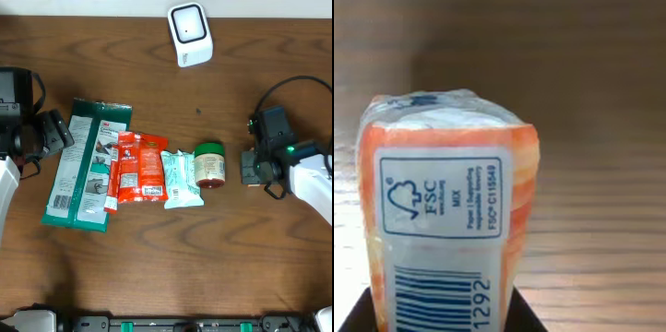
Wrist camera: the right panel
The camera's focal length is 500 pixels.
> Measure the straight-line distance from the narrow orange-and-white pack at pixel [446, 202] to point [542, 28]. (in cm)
8.0
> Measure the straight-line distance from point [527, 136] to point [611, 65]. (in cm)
7.8
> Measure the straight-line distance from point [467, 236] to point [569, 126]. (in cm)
7.7
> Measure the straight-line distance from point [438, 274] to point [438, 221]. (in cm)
0.8
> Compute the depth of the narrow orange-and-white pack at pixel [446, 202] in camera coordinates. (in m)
0.069
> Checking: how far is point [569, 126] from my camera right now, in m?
0.140
